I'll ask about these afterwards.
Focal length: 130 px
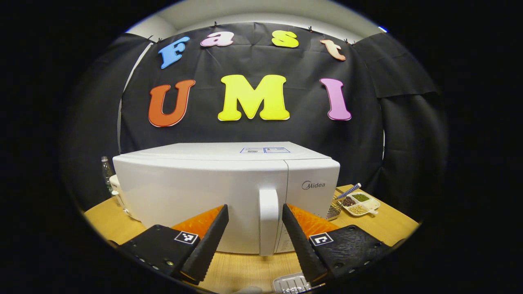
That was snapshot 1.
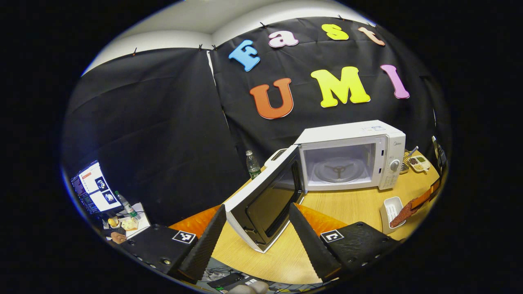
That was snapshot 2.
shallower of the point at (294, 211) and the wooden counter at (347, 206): the point at (294, 211)
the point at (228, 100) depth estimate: 87.7 cm
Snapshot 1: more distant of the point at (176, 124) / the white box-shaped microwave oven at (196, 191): the point at (176, 124)
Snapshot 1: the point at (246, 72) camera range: 58.2 cm
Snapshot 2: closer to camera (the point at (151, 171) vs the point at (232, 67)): the point at (151, 171)
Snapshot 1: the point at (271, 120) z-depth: 61.5 cm
